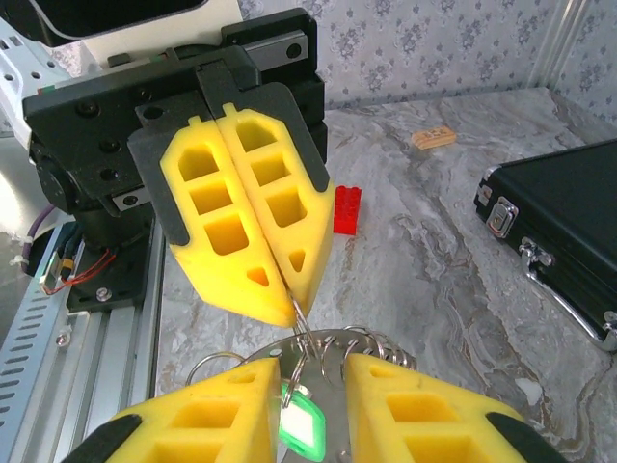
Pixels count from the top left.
How far is the point at (39, 155) from me, looking through this camera? [cm] A rough figure will do.

32

How far is the point at (228, 189) from me, looking through this camera? [cm] A rough figure will do.

11

How far is the point at (478, 28) from me, looking through this camera? [cm] A rough figure will do.

68

How far is the point at (160, 250) from me, looking through this camera? [cm] A rough figure will do.

42

How far is the point at (442, 57) from me, looking through this camera? [cm] A rough figure will do.

70

How far is the point at (99, 143) from me, looking through this camera? [cm] A rough figure will do.

12

